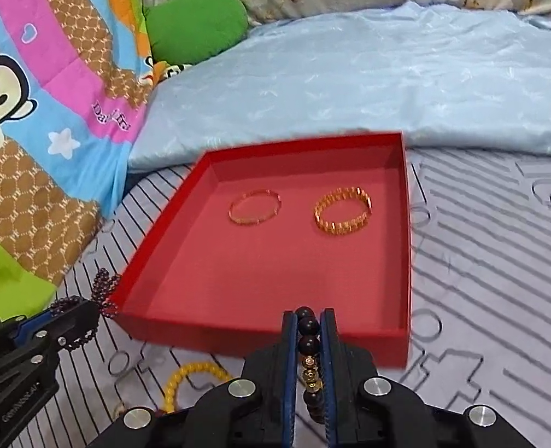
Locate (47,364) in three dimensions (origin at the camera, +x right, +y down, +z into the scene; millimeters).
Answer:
(-107, 62, 120)

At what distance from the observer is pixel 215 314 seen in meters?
0.282

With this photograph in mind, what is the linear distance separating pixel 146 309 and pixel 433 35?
0.819 meters

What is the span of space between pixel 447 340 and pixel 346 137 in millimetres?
235

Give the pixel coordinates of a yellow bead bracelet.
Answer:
(193, 380)

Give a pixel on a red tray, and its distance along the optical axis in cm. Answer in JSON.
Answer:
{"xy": [396, 254], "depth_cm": 27.5}

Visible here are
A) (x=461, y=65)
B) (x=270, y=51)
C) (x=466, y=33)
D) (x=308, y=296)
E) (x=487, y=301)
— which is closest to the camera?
(x=487, y=301)

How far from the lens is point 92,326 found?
18.4cm

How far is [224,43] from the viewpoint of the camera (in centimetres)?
94.8

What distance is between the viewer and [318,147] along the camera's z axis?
1.222 feet

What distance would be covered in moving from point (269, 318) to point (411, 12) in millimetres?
964

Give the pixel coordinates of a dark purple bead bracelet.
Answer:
[106,287]

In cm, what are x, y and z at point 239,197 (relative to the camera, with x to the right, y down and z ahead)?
(-4.3, -3.2, 40.3)

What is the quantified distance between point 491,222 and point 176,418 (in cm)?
30.2

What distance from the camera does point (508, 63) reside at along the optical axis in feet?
1.543

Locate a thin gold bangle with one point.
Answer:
(255, 207)

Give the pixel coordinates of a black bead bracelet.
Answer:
(308, 347)

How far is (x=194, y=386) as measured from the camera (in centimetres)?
23.7

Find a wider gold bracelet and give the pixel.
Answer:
(342, 210)

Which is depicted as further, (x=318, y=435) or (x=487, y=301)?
(x=487, y=301)

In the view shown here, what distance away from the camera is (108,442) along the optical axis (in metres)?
0.053

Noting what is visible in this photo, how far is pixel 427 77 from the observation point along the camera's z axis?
0.466 meters

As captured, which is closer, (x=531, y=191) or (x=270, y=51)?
(x=531, y=191)
